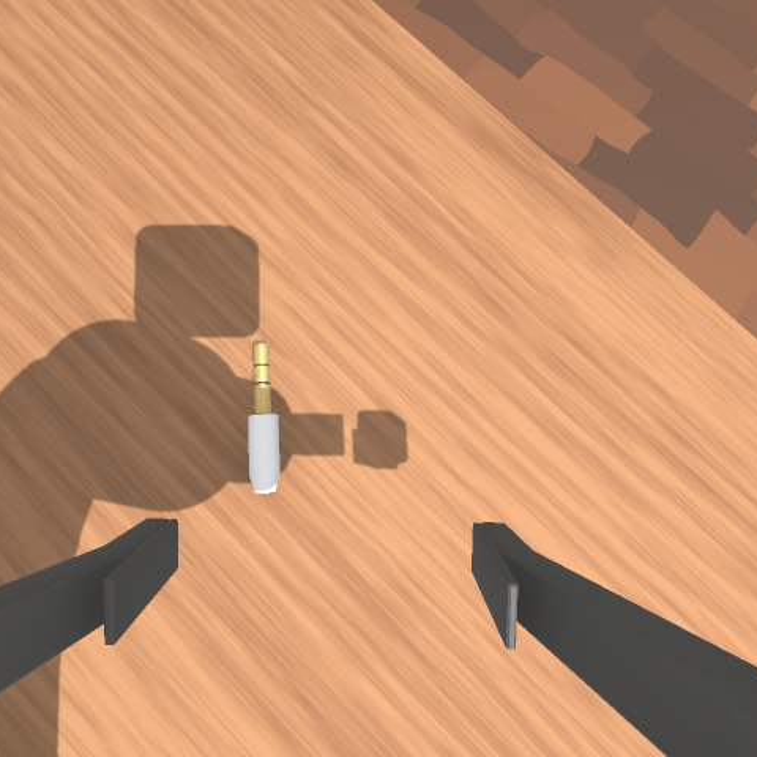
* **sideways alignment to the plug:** left 3.0 cm
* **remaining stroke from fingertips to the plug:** 7.3 cm
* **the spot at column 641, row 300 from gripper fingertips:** 17.7 cm
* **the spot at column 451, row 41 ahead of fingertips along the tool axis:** 12.6 cm
